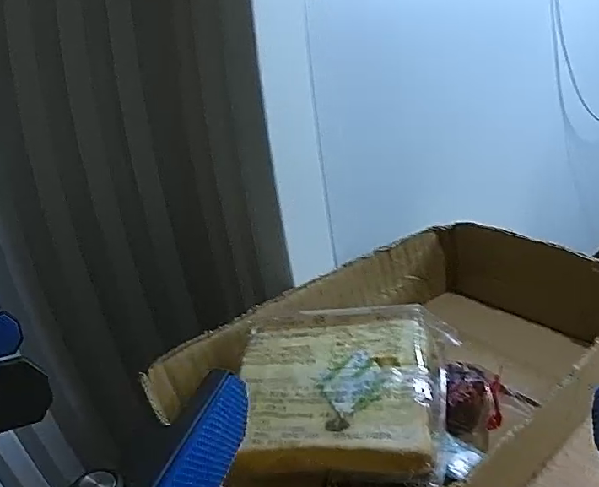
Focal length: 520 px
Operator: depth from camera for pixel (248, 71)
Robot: 28.5 centimeters
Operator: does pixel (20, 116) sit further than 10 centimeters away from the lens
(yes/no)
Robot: Yes
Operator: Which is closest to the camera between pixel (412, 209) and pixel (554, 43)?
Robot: Pixel (412, 209)
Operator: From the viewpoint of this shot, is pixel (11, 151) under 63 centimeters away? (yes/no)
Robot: Yes
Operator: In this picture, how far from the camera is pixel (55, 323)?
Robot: 37.4 centimeters
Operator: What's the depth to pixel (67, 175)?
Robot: 35.6 centimeters
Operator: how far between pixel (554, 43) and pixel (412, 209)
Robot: 27.1 centimeters
